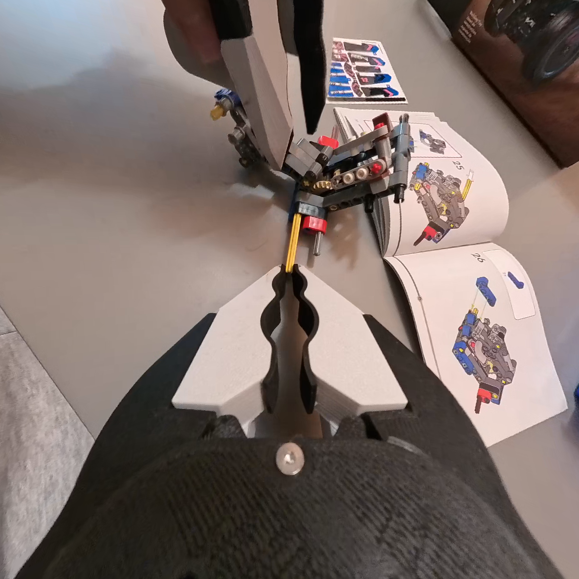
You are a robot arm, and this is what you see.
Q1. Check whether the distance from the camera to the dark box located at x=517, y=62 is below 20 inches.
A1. yes

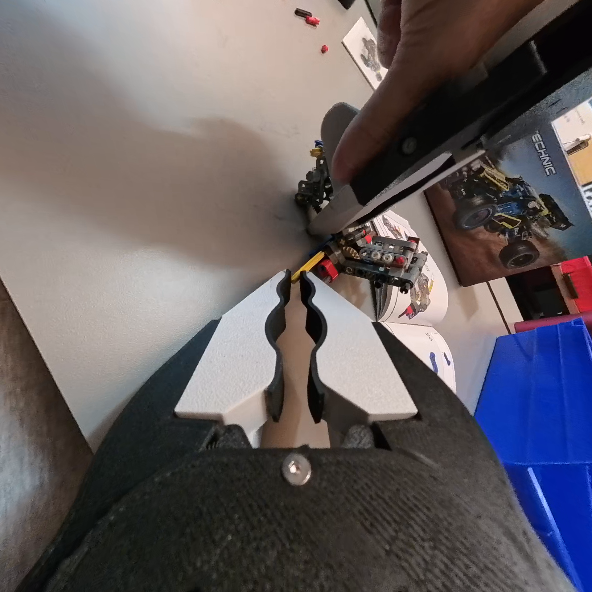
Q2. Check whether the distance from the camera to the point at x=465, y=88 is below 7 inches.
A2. yes

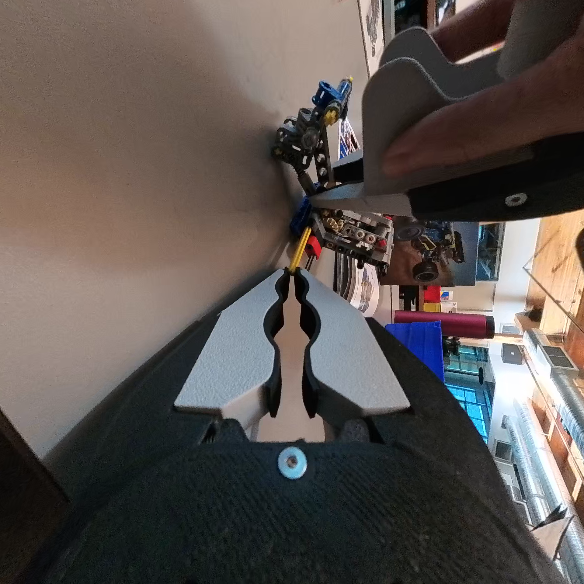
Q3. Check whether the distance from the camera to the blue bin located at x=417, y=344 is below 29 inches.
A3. yes

